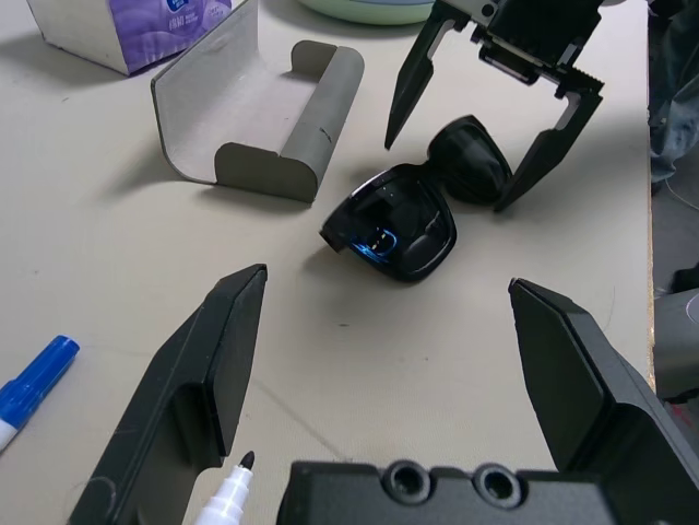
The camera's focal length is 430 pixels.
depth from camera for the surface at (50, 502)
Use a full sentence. By my estimate, the surface at (50, 502) is 143 mm from the camera.
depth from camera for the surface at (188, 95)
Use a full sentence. By my estimate, the surface at (188, 95) is 255 mm from the camera.
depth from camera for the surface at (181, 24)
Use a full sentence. By my estimate, the surface at (181, 24) is 341 mm from the camera.
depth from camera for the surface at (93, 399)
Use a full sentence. By my estimate, the surface at (93, 399) is 167 mm from the camera.
